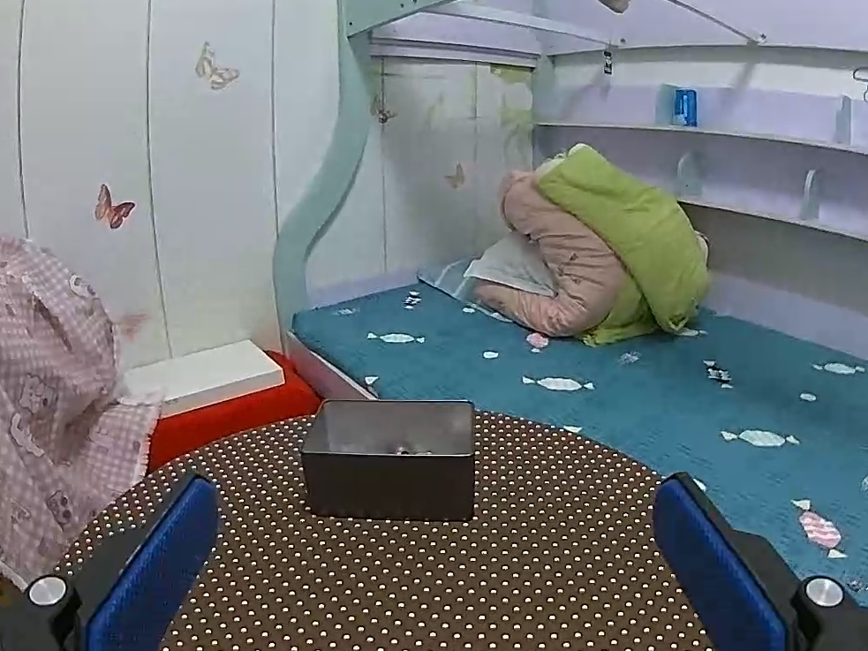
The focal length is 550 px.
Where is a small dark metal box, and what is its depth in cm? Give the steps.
Pixel: (389, 471)
Endpoints: (301, 459), (475, 461)
Apparent size = sqrt((475 - 301)**2 + (461 - 459)**2) = 174 px
Physical size ~ 14.1 cm
Depth = focal length * physical size / apparent size = 550 * 14.1 / 174 = 44.6 cm
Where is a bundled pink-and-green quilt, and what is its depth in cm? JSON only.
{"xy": [600, 254], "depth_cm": 145.6}
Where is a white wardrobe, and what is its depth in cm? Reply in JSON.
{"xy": [101, 104], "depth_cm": 124.6}
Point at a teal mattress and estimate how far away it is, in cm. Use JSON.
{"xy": [657, 422], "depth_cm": 109.9}
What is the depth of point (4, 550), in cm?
69.3
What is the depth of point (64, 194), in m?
1.256
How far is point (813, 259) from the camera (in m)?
1.378
